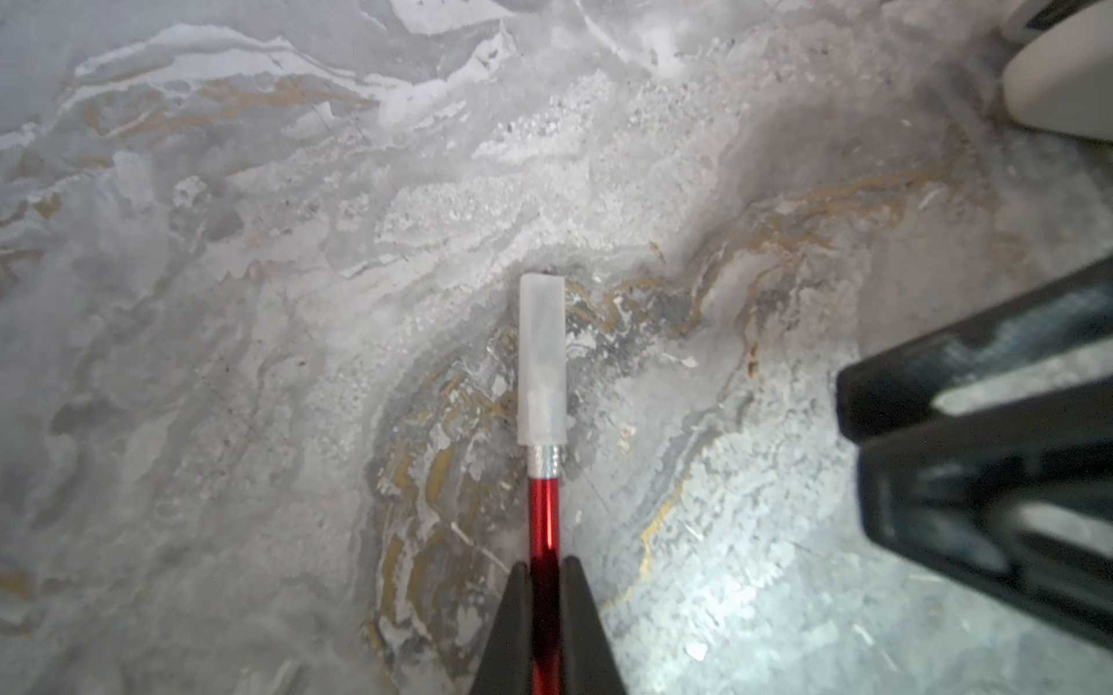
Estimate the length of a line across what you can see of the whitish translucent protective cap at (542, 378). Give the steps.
Real size ≈ 4.2 cm
Endpoints: (542, 274), (542, 445)
Size in pixels = 445 - 274 = 171 px
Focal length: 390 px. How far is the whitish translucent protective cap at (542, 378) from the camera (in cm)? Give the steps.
Depth = focal length * real size / size in pixels = 390 * 4.2 / 171 = 9.6 cm
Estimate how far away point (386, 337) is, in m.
0.103
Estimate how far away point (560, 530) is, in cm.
10.0
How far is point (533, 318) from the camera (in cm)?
10.1
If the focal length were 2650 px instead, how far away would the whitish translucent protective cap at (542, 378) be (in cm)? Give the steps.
Depth = focal length * real size / size in pixels = 2650 * 4.2 / 171 = 65.1 cm
